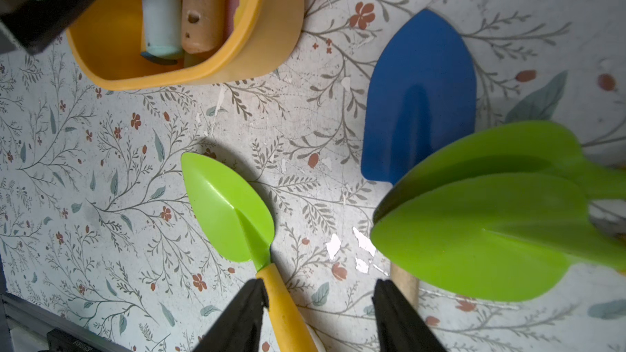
Which horizontal direction in the image must a gripper holding the bright green shovel near (x=230, y=207) go to deliver it to the dark blue shovel near (x=419, y=92), right or left?
(A) right (B) left
(A)
Seen from the reverse side of a transparent slide of this photo, which side of the bright green shovel near (x=230, y=207) is the dark blue shovel near (x=419, y=92) on: right or left?
(A) left (B) right
(A)
